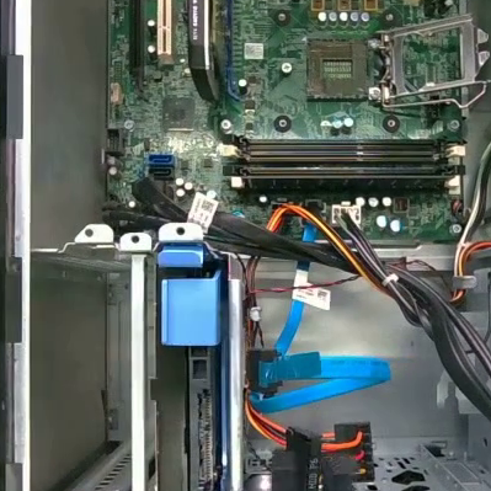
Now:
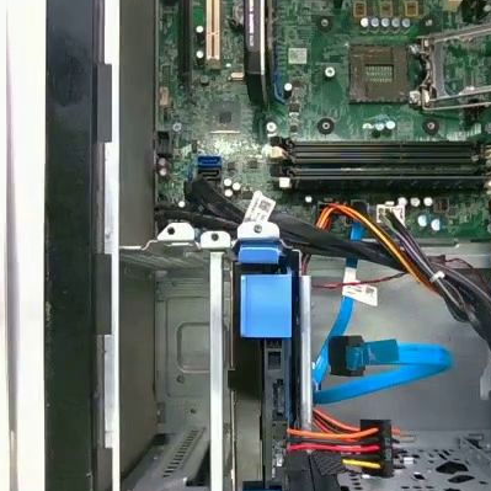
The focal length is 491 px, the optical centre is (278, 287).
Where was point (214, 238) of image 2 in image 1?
[135, 240]
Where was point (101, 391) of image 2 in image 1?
[10, 403]
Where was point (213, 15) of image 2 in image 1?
[165, 8]
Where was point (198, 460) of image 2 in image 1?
hidden
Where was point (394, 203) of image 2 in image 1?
[350, 203]
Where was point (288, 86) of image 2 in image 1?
[243, 82]
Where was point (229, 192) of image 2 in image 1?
[181, 192]
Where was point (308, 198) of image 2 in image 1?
[262, 198]
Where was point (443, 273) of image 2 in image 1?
[397, 276]
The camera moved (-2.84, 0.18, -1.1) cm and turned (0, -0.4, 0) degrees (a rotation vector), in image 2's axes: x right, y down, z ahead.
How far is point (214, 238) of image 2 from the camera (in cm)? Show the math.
Match in image 1: (135, 240)
Lens distortion: small
Without the rotation = (135, 240) rotated by (0, 0.4, 0) degrees = (139, 240)
Parallax in x = 139 − 214 = -75 px
Pixels from centre = 139 − 278 = -139 px
Depth = (focal length × move right − pixels from centre × move ahead) / parallax = (491 × (-2.84) − (-139) × (-1.1)) / (-75) = (-1394.44 − 152.9) / (-75) = -1547.34 / (-75) = 20.6 cm
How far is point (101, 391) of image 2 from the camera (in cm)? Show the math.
Match in image 1: (10, 403)
Lens distortion: small
Without the rotation = (10, 403) rotated by (0, 0.4, 0) degrees = (14, 403)
Parallax in x = 14 − 101 = -87 px
Pixels from centre = 14 − 278 = -264 px
Depth = (focal length × move right − pixels from centre × move ahead) / parallax = (491 × (-2.84) − (-264) × (-1.1)) / (-87) = (-1394.44 − 290.4) / (-87) = -1684.84 / (-87) = 19.4 cm
